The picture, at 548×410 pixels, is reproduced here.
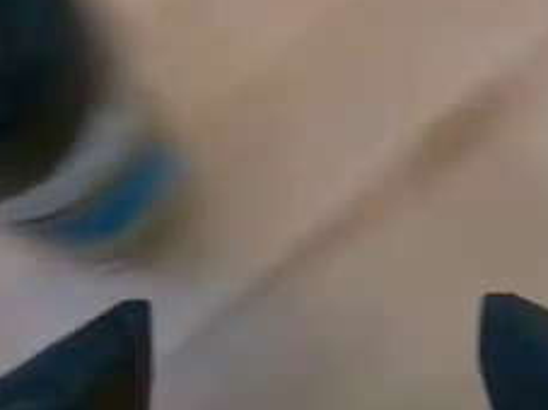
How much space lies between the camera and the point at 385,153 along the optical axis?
0.653ft

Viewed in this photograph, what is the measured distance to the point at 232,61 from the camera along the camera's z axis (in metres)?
0.206

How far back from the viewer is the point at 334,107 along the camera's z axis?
7.95 inches

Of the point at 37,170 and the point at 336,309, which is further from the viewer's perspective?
the point at 336,309

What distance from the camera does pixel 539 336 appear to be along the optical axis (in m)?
0.090

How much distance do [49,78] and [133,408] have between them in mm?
48

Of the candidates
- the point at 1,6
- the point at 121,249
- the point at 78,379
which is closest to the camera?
the point at 78,379

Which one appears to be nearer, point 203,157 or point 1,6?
point 1,6

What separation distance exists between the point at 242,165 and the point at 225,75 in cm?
2.5

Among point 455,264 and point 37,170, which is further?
point 455,264

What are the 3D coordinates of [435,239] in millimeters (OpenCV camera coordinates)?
(39, 9, 194)

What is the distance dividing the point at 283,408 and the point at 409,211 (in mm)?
57

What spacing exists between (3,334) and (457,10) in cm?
14.3

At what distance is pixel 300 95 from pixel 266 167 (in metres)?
0.021

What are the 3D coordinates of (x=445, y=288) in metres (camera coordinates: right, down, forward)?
(0.041, 0.020, 0.192)

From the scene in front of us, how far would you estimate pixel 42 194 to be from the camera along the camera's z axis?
0.429 ft

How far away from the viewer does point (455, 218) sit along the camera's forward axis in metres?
0.195

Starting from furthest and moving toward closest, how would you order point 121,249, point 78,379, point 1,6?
point 121,249 > point 1,6 > point 78,379

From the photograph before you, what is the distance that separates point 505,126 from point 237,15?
0.075 meters

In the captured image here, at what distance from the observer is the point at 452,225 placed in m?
0.195

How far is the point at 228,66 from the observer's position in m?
0.206

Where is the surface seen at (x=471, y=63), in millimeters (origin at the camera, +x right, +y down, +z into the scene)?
(50, -36, 202)

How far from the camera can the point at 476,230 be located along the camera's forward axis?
0.636 feet
